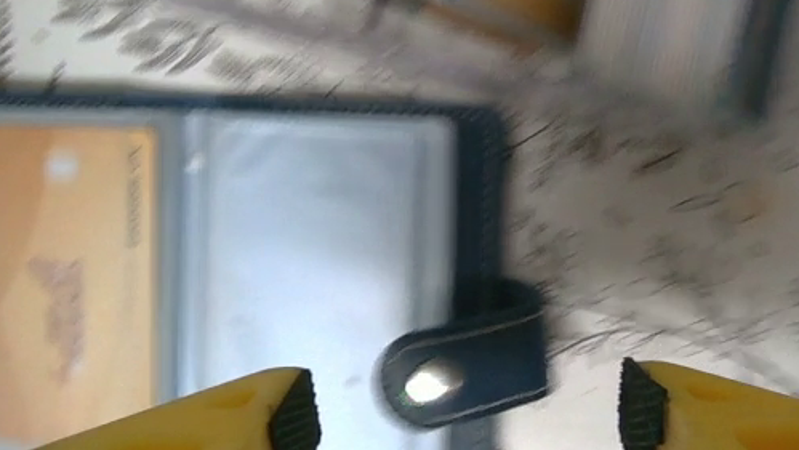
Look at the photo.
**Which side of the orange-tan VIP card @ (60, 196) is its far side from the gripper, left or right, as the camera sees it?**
Left.

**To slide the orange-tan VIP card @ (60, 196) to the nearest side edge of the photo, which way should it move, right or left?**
Left.

